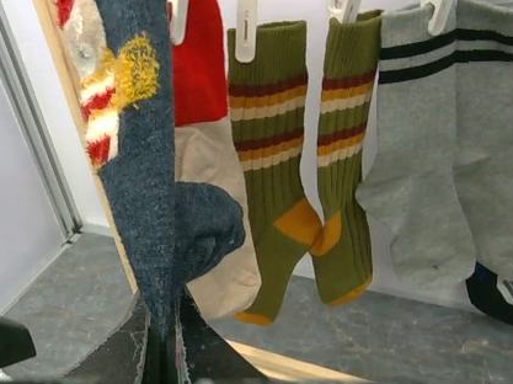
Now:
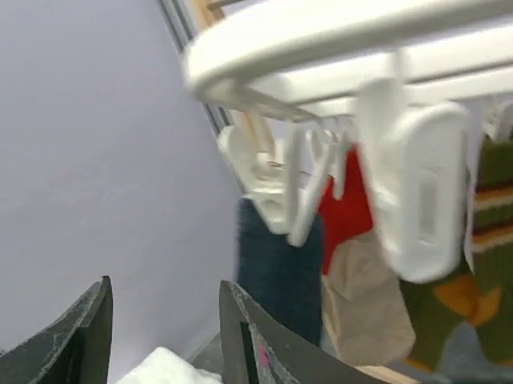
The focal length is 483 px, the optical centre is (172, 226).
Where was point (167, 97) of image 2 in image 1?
out of view
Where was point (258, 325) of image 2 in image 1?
on the gripper
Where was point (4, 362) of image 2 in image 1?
on the gripper
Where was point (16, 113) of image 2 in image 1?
out of view
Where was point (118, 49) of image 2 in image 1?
out of view
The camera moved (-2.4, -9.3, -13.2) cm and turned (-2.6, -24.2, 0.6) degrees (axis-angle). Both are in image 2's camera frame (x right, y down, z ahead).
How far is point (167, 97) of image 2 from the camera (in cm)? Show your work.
In image 1: out of view, so can't triangulate
Estimated depth ~ 83.7 cm
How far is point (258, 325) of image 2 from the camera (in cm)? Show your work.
In image 1: it moves with the camera, so can't triangulate
Estimated depth ~ 10.5 cm
